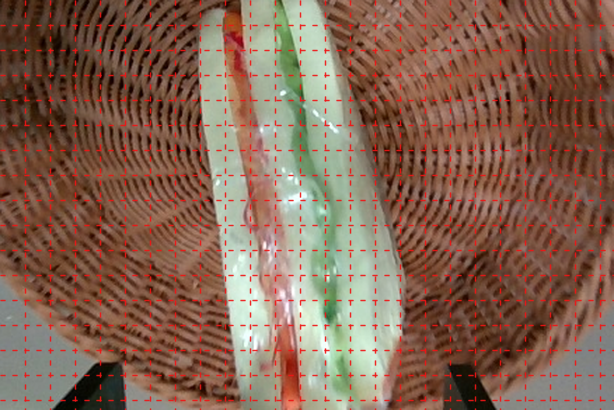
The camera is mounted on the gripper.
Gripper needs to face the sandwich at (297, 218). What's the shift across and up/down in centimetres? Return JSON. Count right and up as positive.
{"right_cm": 0, "up_cm": 4}

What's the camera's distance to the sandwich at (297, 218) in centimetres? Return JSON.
{"estimate_cm": 17}

